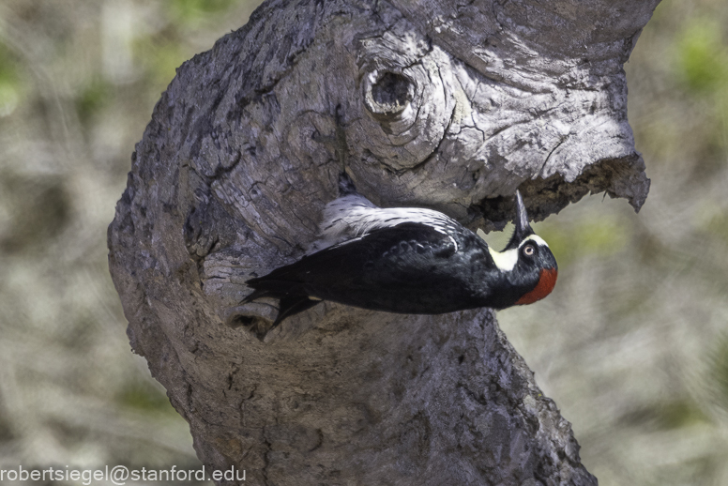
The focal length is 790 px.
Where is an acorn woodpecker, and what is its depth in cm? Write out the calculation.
Position in the image: (408, 263)
Opposite edges: (248, 282), (554, 263)
Apparent span = sqrt((554 - 248)**2 + (282 - 263)**2) = 307 px
Real span ~ 17.0 cm
Depth = focal length * real span / apparent span = 790 * 17.0 / 307 = 43.7 cm
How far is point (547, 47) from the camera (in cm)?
43.9
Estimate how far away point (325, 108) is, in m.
0.45
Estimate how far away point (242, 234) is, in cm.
46.4
